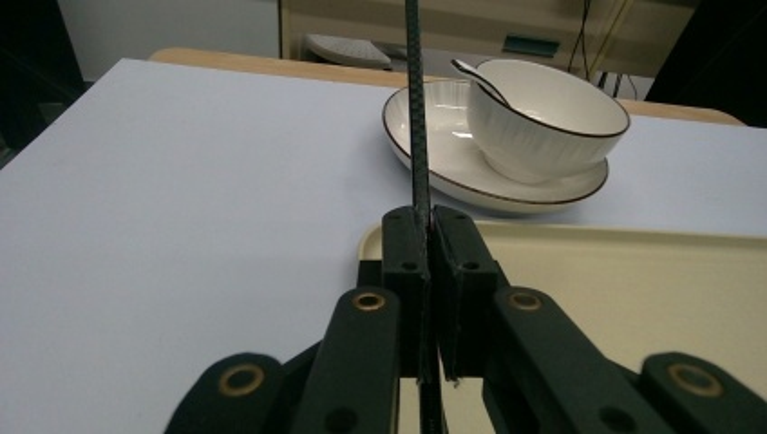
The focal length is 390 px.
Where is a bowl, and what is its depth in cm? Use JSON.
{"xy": [547, 136], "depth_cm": 24.7}
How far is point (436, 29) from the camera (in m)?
1.37
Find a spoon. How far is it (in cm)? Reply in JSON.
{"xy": [463, 67], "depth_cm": 24.1}
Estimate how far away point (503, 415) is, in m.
0.07
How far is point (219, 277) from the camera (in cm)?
20.9
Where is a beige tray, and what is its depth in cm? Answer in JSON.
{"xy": [659, 292], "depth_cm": 24.7}
